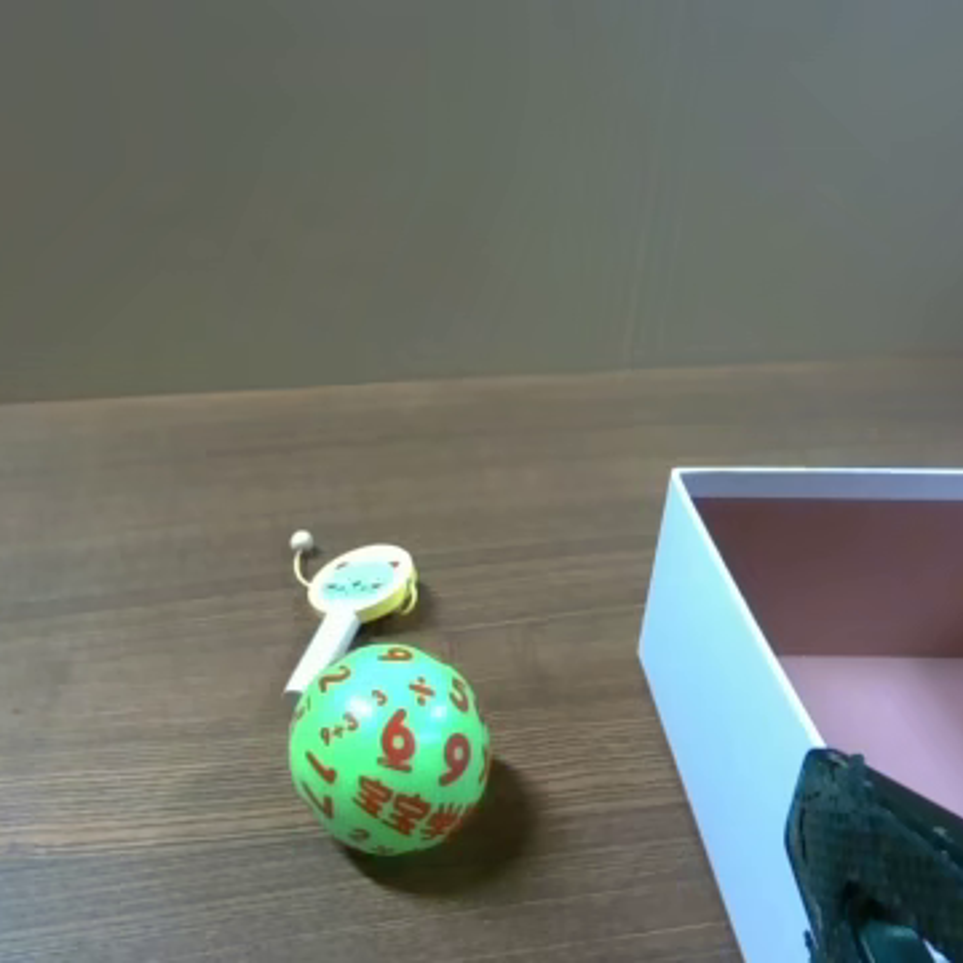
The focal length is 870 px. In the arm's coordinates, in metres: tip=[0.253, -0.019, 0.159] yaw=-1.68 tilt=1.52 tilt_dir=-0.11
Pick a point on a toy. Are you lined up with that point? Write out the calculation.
Toy: at (386, 734)
Spot straight below the gripper: below the image
Offset right in the image ≈ 0.002 m
Offset up in the image ≈ 0.121 m
Image right, in the arm's axes = (cos(yaw), sin(yaw)) = (cos(-1.68), sin(-1.68)) = (-0.109, -0.994)
Image up, in the arm's axes = (-sin(yaw), cos(yaw)) = (0.994, -0.109)
Move = offset right × image right + offset up × image up = 0.002 × (-0.109, -0.994) + 0.121 × (0.994, -0.109) = (0.120, -0.015) m
Target = tip + move = (0.253, -0.019) + (0.120, -0.015) = (0.373, -0.034) m
Length of the move = √(0.120² + (-0.015)²) = 0.121 m
Lined up (within 0.02 m)? 0.121 ≥ 0.02, so no
